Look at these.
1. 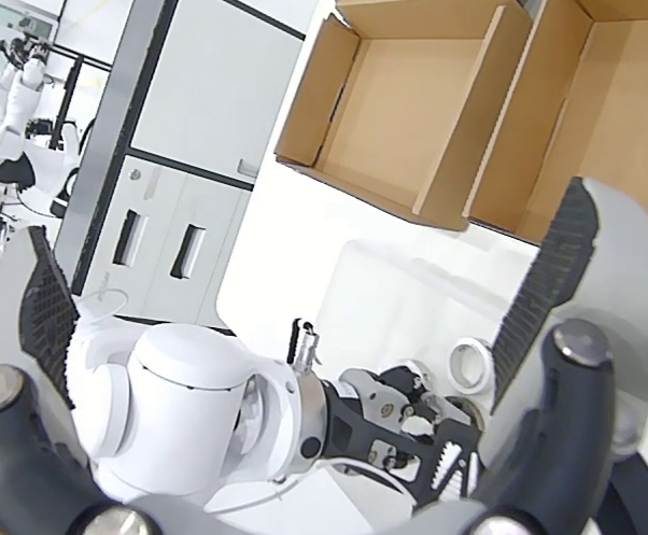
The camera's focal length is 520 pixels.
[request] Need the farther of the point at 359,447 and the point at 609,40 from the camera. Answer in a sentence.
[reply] The point at 609,40 lies farther out.
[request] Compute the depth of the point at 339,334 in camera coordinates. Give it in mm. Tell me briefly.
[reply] 573 mm, roughly.
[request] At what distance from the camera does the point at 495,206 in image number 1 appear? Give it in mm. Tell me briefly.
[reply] 438 mm, roughly.
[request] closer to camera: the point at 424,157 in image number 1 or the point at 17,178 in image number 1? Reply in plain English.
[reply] The point at 424,157 in image number 1, by the look of it.
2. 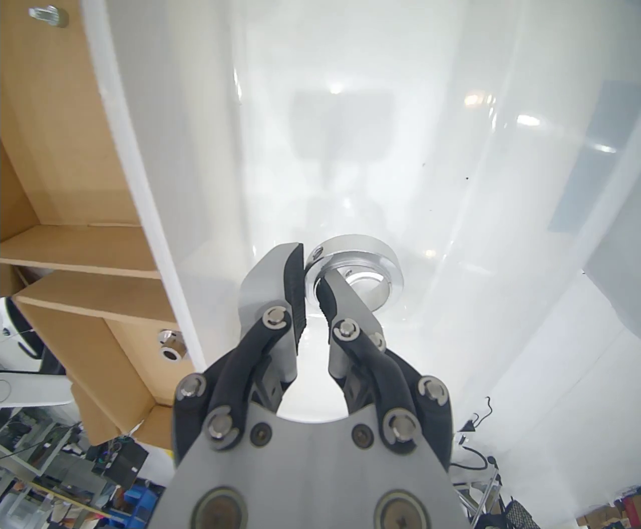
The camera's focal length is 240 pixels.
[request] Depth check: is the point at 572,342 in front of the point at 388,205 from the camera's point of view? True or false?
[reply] False.
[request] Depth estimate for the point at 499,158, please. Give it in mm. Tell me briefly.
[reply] About 157 mm.
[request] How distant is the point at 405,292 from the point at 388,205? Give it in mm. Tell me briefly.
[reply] Approximately 86 mm.
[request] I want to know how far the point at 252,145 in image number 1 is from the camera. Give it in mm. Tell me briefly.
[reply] About 1130 mm from the camera.
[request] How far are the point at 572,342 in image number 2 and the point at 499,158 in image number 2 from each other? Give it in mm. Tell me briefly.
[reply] Roughly 1667 mm in a straight line.
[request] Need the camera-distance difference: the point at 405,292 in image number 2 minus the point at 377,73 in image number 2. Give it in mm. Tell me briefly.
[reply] By about 82 mm.
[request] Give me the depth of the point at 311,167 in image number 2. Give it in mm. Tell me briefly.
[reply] Close to 177 mm.
